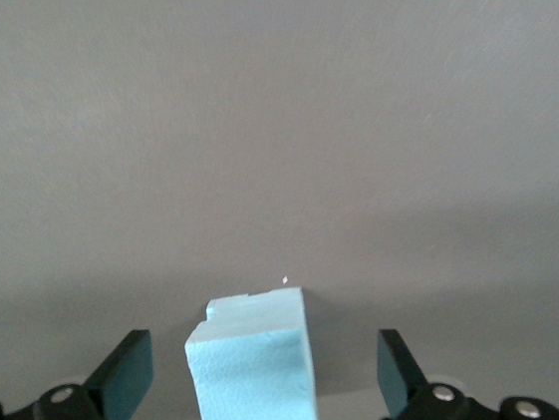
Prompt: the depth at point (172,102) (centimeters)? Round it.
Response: ~24 centimeters

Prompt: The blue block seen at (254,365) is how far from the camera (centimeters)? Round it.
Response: ~19 centimeters

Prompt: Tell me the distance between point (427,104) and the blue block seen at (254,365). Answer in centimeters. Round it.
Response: ~18 centimeters

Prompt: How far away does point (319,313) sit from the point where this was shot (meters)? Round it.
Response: ~0.25 meters

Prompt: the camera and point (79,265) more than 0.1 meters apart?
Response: yes

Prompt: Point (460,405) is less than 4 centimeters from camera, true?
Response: no

